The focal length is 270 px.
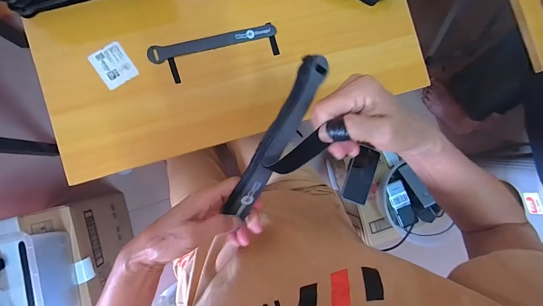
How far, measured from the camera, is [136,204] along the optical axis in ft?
3.004

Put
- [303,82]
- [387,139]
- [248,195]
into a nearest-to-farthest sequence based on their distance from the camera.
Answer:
[387,139]
[303,82]
[248,195]

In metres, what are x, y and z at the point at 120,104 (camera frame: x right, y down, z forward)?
(-0.227, -0.073, 0.405)

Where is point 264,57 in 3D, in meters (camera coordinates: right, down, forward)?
(-0.012, -0.153, 0.432)

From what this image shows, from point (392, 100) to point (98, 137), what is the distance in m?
0.398

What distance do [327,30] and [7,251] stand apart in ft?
2.508

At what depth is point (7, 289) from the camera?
1.846 feet

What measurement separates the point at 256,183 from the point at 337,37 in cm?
33.0

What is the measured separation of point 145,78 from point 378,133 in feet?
1.155

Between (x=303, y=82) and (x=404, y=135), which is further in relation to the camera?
(x=303, y=82)

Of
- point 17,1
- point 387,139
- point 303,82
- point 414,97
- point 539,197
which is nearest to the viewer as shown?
point 387,139

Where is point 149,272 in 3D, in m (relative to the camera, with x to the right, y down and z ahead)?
(-0.122, 0.120, 0.271)

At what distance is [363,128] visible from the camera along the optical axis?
0.207 metres

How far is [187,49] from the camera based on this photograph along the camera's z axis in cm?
42.3

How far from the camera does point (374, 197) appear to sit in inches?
30.90

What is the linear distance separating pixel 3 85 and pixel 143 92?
0.815m

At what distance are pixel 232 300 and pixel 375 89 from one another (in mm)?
220

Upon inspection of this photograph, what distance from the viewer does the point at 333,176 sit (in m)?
0.927

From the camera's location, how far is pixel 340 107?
21.9 centimetres

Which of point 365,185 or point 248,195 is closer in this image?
point 248,195

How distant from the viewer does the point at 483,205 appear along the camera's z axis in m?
0.299

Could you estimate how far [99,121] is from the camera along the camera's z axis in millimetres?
400

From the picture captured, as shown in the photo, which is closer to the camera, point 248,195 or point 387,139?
point 387,139
